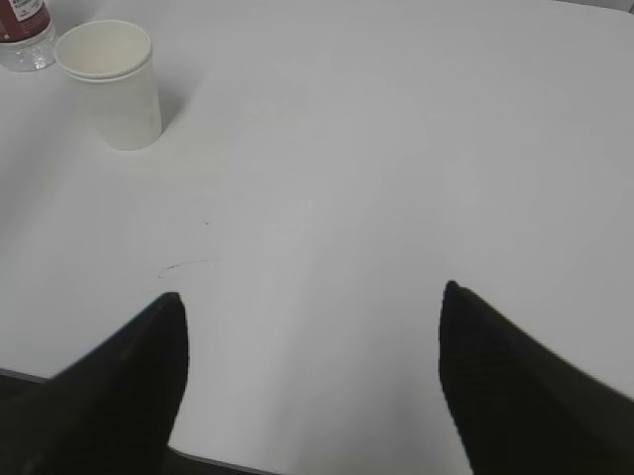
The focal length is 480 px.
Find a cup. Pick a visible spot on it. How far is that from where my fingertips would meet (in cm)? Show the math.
Where the fingertips would meet: pixel (314, 321), depth ~ 12.1 cm
Cup: pixel (113, 83), depth ~ 37.4 cm
Ahead = object depth - fingertip depth = 37.4 - 12.1 = 25.3 cm
Right of the fingertips ~ -15.6 cm
Down from the fingertips ~ -12.9 cm
Straight-line distance = sqrt(ahead**2 + right**2 + down**2) = sqrt(25.3**2 + (-15.6)**2 + (-12.9)**2) = 32.4 cm
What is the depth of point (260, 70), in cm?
52.3
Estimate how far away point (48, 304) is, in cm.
35.3
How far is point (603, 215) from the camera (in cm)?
42.7
